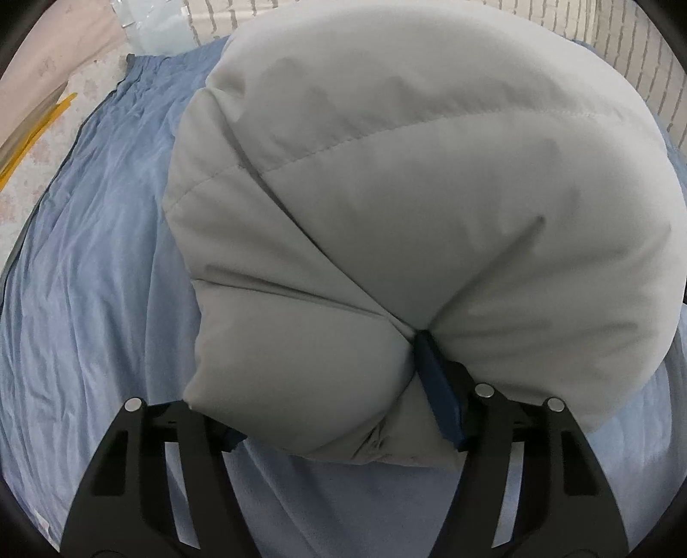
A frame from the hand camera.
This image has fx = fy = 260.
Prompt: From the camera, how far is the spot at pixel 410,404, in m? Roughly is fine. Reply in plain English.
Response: Its depth is about 0.09 m.

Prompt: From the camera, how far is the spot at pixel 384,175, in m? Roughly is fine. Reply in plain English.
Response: Its depth is about 0.07 m.

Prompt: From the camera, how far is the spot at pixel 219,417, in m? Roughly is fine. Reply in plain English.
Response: Its depth is about 0.06 m.

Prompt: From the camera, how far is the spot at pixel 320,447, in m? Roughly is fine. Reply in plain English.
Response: Its depth is about 0.08 m.

